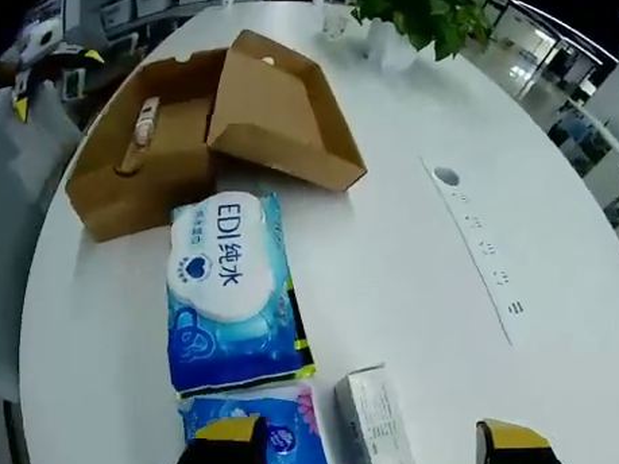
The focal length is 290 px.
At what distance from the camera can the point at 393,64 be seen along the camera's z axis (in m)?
0.625

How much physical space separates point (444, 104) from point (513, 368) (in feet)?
1.839

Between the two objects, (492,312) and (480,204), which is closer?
(492,312)

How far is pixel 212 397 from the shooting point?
14.5 cm

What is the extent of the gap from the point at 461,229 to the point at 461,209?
0.127ft

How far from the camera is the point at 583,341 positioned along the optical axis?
0.240 m

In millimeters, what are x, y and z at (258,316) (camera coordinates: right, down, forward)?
(-33, 51, 170)

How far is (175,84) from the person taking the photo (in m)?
0.405

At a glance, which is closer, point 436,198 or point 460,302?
point 460,302

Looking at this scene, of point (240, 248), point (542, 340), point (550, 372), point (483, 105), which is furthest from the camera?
point (483, 105)

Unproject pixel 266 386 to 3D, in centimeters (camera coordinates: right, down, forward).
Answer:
(-3.7, 11.1, 18.9)

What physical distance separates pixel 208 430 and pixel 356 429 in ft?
0.342

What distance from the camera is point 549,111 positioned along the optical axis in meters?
3.143

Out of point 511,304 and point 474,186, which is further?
point 474,186

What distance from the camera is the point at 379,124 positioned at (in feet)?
1.436

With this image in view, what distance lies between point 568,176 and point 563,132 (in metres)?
3.687

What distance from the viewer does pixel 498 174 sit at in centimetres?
42.0

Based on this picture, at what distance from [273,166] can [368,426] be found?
0.726 feet

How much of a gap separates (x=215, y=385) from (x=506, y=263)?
352mm

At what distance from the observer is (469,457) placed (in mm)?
163

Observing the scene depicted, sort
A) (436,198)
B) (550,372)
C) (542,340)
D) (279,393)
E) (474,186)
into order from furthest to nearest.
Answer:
1. (474,186)
2. (436,198)
3. (542,340)
4. (550,372)
5. (279,393)

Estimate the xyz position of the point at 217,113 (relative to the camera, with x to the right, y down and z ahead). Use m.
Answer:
(-0.093, -0.117, 0.253)

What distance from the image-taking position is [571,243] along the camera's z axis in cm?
35.8
